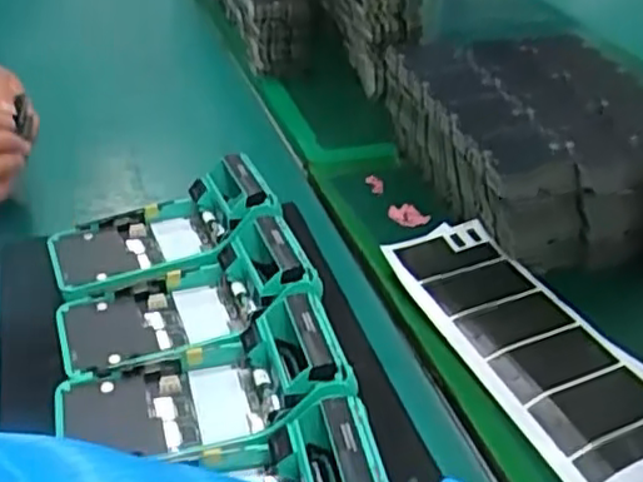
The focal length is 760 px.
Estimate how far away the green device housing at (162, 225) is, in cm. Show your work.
Edge pixels: (56, 283), (268, 184)
Real size ≈ 17.8 cm
Apparent size = sqrt((268 - 56)^2 + (283 - 184)^2) = 234 px
Distance from the camera = focal length * real size / apparent size = 760 * 17.8 / 234 = 57.8 cm
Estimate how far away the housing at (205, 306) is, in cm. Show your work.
Edge pixels: (64, 366), (304, 253)
Real size ≈ 18.4 cm
Apparent size = sqrt((304 - 64)^2 + (366 - 253)^2) = 265 px
Distance from the camera = focal length * real size / apparent size = 760 * 18.4 / 265 = 52.8 cm
